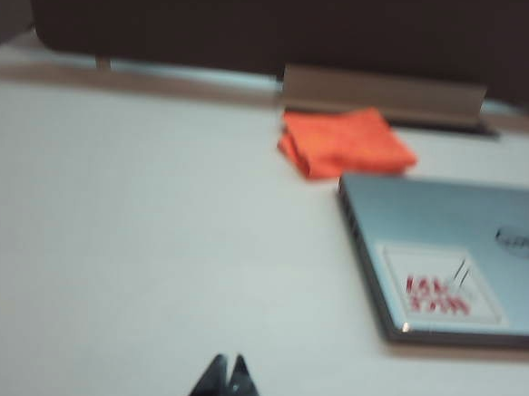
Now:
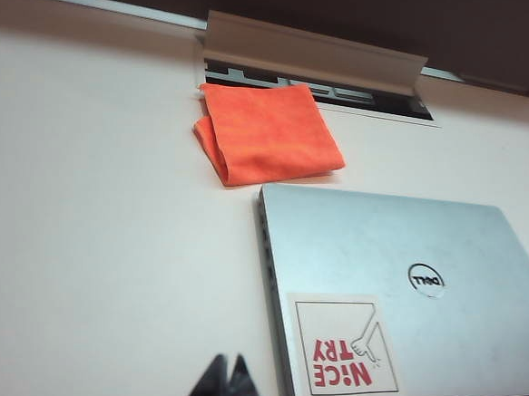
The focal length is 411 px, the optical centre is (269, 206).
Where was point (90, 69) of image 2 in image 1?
[194, 112]
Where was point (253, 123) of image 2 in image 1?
[329, 138]
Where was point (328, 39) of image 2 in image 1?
[389, 80]
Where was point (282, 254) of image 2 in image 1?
[366, 218]
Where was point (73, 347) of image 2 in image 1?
[190, 276]
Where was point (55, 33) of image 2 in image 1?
[167, 93]
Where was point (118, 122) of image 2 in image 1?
[217, 142]
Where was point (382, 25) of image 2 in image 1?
[438, 65]
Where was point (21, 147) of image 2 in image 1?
[145, 155]
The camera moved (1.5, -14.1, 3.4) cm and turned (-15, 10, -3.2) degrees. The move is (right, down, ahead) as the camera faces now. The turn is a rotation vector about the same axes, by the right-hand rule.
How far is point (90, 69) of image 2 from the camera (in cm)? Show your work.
Same point in image 1: (194, 112)
Lens distortion: small
With the camera's turn undone = (194, 112) rotated by (15, -10, 3.2) degrees = (113, -27)
Shift in y = -27 - 69 = -96 px
Pixels from centre = -27 - 206 = -233 px
Depth = (focal length * move down - pixels from centre * move ahead) / shift = (411 * (-14.1) - (-233) * 3.4) / (-96) = (-5795.1 - (-792.2)) / (-96) = -5002.9 / (-96) = 52.1 cm
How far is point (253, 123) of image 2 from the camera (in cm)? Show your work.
Same point in image 1: (329, 138)
Lens distortion: small
With the camera's turn undone = (329, 138) rotated by (15, -10, 3.2) degrees = (266, 23)
Shift in y = 23 - 123 = -100 px
Pixels from centre = 23 - 206 = -183 px
Depth = (focal length * move down - pixels from centre * move ahead) / shift = (411 * (-14.1) - (-183) * 3.4) / (-100) = (-5795.1 - (-622.2)) / (-100) = -5172.9 / (-100) = 51.7 cm
